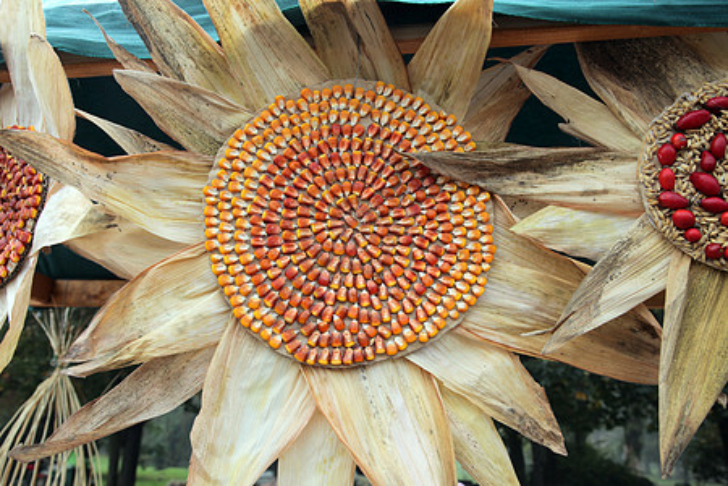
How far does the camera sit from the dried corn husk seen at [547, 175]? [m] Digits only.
0.637
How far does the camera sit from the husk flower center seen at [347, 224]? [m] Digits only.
0.677
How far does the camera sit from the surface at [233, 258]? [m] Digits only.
0.674
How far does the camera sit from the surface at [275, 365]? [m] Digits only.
0.674
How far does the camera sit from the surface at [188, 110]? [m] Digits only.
0.687
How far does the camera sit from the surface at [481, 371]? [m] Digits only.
0.665
